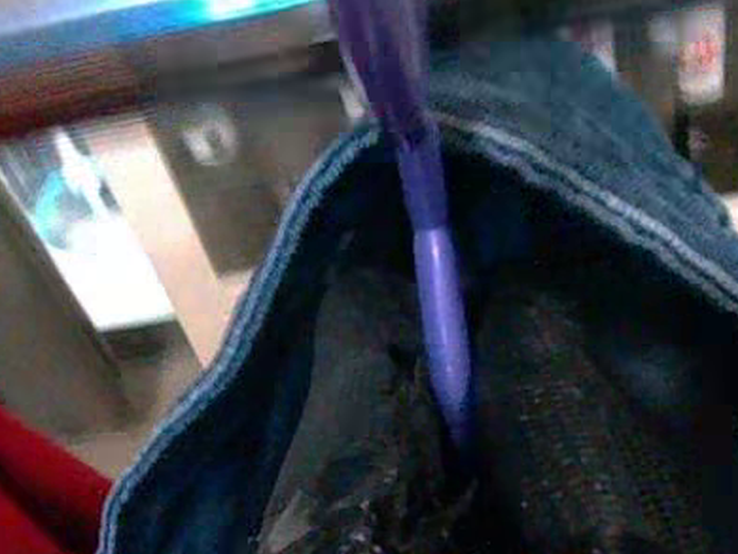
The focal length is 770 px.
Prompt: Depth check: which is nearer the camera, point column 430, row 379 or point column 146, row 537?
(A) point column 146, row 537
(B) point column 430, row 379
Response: (B) point column 430, row 379

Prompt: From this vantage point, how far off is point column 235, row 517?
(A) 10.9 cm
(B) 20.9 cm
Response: (A) 10.9 cm

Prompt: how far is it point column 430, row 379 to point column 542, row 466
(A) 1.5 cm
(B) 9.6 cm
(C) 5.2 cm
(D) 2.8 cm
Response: (A) 1.5 cm

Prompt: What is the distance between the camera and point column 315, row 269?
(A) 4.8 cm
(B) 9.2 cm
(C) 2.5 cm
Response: (B) 9.2 cm

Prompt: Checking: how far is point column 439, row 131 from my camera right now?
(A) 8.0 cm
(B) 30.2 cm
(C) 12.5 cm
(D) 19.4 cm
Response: (A) 8.0 cm

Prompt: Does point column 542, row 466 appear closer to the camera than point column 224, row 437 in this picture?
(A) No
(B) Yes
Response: (B) Yes

